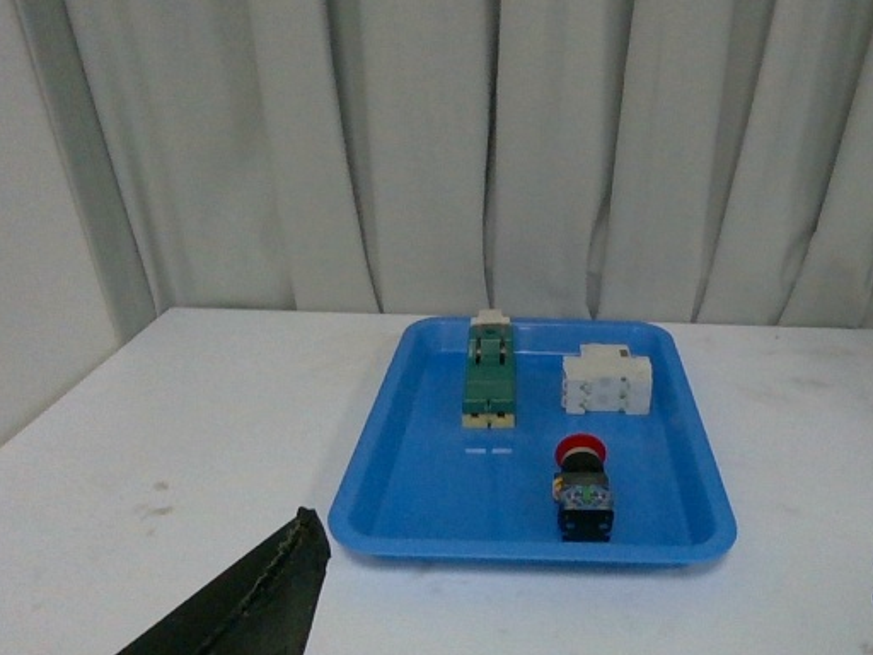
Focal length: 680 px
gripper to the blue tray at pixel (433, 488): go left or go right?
left
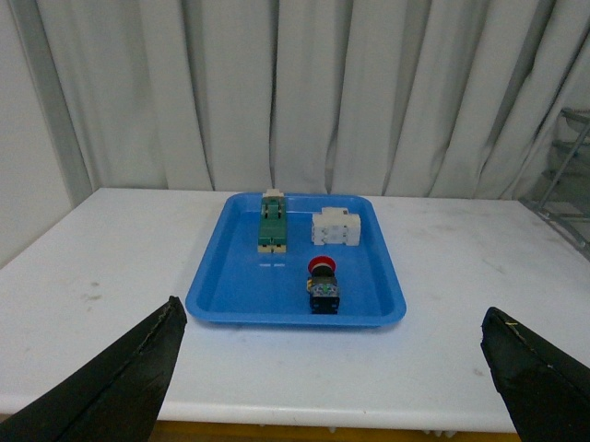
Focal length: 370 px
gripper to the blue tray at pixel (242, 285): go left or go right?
left
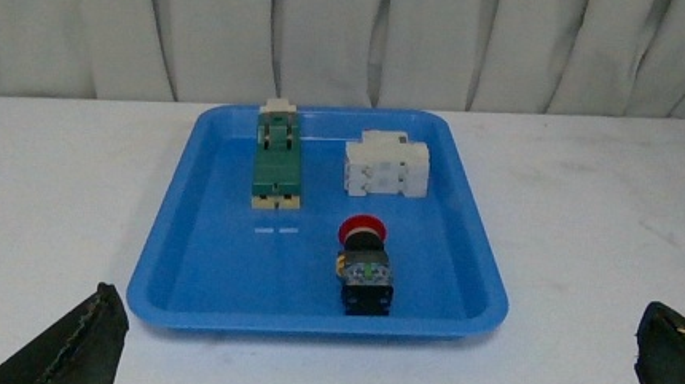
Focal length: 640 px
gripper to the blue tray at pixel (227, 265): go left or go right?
left
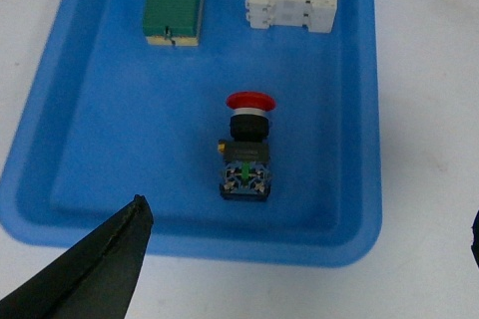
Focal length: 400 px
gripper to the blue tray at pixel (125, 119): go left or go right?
left
